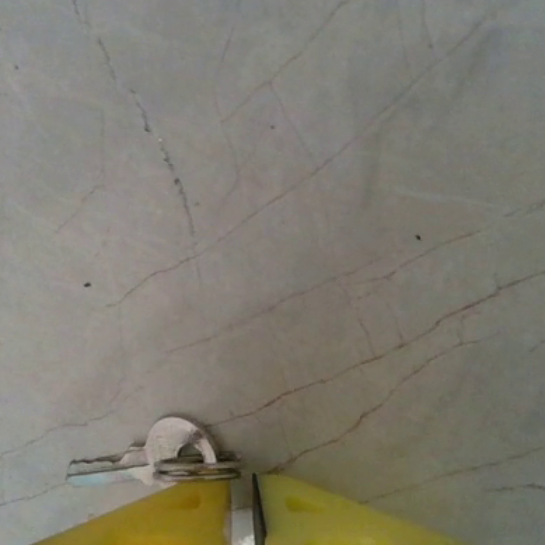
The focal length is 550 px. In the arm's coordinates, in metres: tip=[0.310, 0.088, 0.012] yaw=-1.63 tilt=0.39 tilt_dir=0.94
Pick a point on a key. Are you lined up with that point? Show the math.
Key: pixel (136, 456)
Spot straight below the gripper: (247, 494)
Gap right in the picture: about -0.022 m
Gap up in the picture: about 0.004 m
Picture right, in the arm's axes = (cos(yaw), sin(yaw)) = (cos(-1.63), sin(-1.63)) = (-0.059, -0.998)
Picture up, in the arm's axes = (-sin(yaw), cos(yaw)) = (0.998, -0.059)
Move = gap right * picture right + gap up * picture up = -0.022 * (-0.059, -0.998) + 0.004 * (0.998, -0.059) = (0.005, 0.022) m
New position = tip + move = (0.310, 0.088) + (0.005, 0.022) = (0.315, 0.110) m
Length of the move = sqrt(0.005^2 + 0.022^2) = 0.023 m
Lined up (within 0.02 m)? 0.023 >= 0.02, so no
